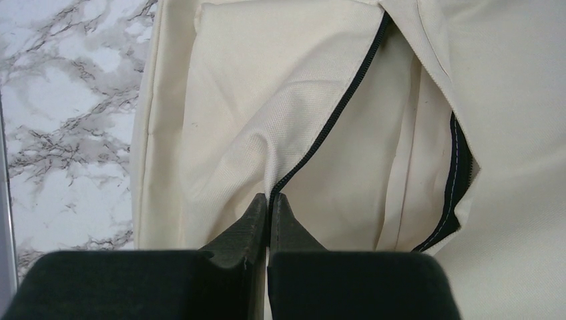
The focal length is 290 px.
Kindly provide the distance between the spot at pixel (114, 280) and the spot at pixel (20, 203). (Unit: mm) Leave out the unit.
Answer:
455
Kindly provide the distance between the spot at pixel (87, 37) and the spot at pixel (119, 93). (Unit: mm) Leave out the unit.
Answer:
90
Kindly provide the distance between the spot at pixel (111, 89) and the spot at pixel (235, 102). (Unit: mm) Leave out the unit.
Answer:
220
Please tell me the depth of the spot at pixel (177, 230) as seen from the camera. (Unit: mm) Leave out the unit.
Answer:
225
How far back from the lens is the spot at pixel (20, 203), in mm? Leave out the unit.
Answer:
359
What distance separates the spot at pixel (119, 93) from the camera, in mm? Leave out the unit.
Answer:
344
